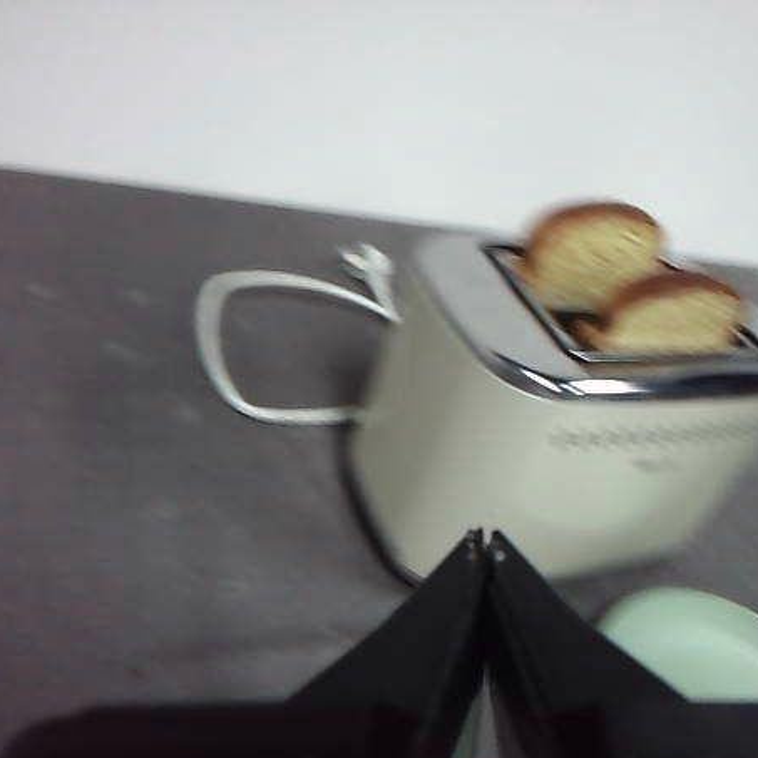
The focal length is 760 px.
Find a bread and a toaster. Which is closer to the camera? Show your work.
Bread: pixel (589, 250), depth ≈ 45.2 cm
Toaster: pixel (596, 455), depth ≈ 40.5 cm
Depths: 40.5 < 45.2
Closer: toaster
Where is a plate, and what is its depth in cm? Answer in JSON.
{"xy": [711, 648], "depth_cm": 50.3}
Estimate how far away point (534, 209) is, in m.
0.96
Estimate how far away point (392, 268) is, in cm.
79.2
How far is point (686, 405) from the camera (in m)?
0.41
